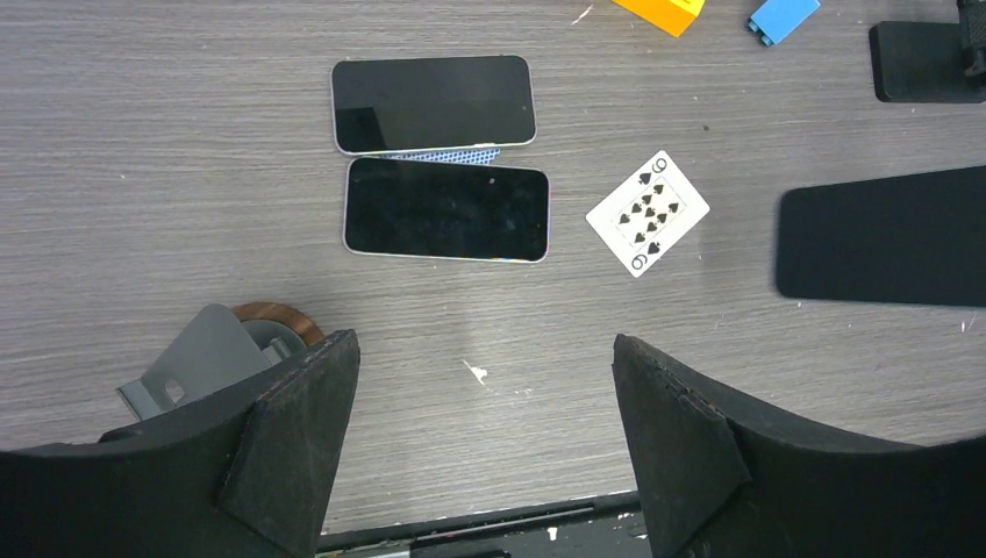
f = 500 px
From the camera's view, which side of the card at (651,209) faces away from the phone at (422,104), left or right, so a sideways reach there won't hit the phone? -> Right.
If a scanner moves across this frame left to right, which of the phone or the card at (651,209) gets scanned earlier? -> The phone.
